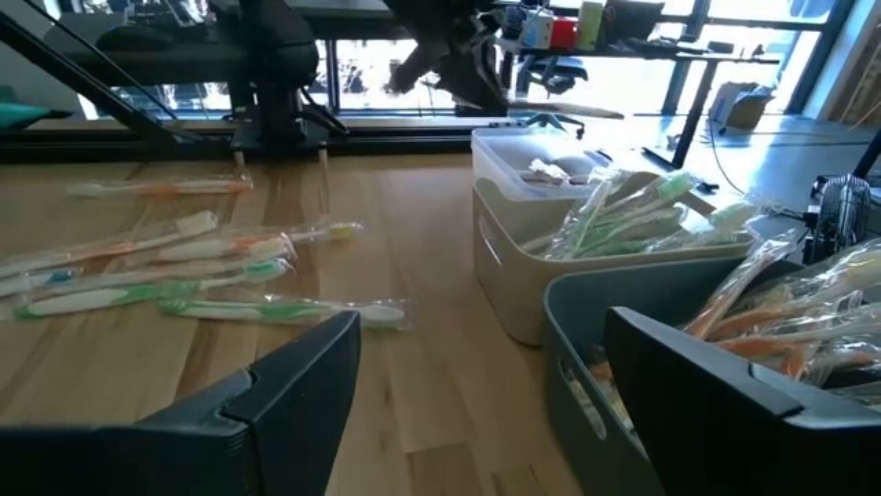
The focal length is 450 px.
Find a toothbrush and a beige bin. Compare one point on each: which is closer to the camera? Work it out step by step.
Toothbrush: at (285, 312), depth ≈ 33.5 cm
Beige bin: at (515, 274), depth ≈ 30.1 cm
Comparison: 30.1 < 33.5
Closer to the camera: beige bin
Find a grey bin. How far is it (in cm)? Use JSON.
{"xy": [665, 290], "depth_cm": 29.7}
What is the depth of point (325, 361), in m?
0.080
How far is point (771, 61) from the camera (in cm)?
257.9
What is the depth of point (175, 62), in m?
0.841
